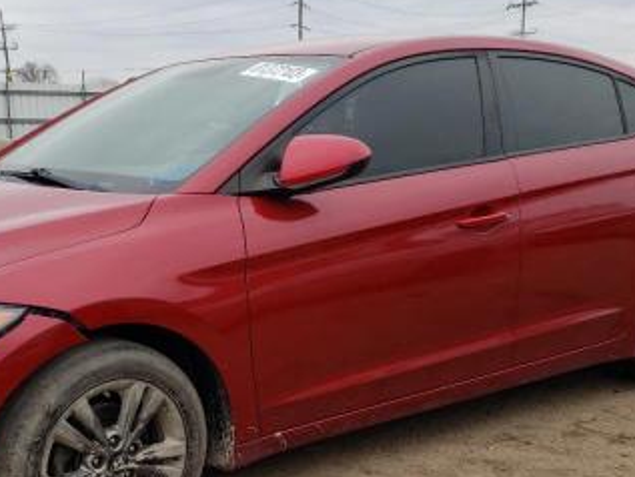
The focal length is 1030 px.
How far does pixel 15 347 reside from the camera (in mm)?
2669

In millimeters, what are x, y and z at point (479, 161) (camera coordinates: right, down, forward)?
(589, -278, 3868)

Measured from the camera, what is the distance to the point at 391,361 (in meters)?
3.56

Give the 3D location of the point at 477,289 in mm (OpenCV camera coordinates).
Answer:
(573, 186, 3763)

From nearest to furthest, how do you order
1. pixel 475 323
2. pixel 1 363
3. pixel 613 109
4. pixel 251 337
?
pixel 1 363 → pixel 251 337 → pixel 475 323 → pixel 613 109

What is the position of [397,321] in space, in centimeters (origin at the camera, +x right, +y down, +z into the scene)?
(27, 28, 353)

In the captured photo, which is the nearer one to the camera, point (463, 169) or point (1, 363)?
point (1, 363)

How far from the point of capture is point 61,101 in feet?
123

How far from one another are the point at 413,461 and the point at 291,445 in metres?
0.61

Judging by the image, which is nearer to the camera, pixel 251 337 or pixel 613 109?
pixel 251 337

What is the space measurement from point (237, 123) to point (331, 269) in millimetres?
587

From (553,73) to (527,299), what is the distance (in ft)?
3.20

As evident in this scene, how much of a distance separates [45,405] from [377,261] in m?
1.24

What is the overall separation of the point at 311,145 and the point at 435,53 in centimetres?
96

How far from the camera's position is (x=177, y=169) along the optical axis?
331cm

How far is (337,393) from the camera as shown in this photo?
135 inches

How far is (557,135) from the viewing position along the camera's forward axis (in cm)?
418

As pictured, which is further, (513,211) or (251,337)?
(513,211)

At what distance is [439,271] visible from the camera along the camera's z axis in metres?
3.63

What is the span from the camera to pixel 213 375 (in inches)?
124

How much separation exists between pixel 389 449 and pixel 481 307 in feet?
2.09

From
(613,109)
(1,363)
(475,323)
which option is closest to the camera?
(1,363)

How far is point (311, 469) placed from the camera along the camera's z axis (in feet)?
12.1
